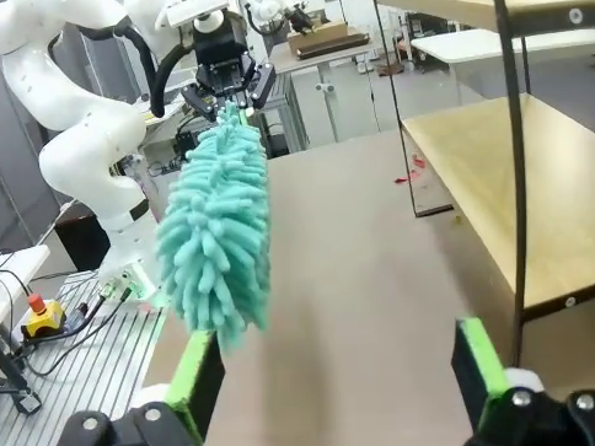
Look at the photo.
Is the point at 23,252 more distant from the camera than 20 inches?
Answer:
yep
Can you tell how far the point at 546,123 is from the camera (inches)? Say it as you would aloud.
Answer:
nineteen inches
What is the distance between the point at 169,175 and the point at 386,356, measured point to point (inches)? Say it as you would aloud.
Answer:
eighty-nine inches
How far does the point at 386,356 lie from the point of view of this shot (inches)? Say it as you would aloud.
Answer:
eighteen inches
Which is closer to where the photo was taken from, the point at 4,272 or the point at 336,226?
Answer:
the point at 336,226
depth of the point at 169,175
(in inches) Say it as you would aloud.
Answer:
ninety-eight inches
Checking: how far is the point at 130,333 from my camera right now (inches)? Say it as you would aloud.
Answer:
thirty-three inches
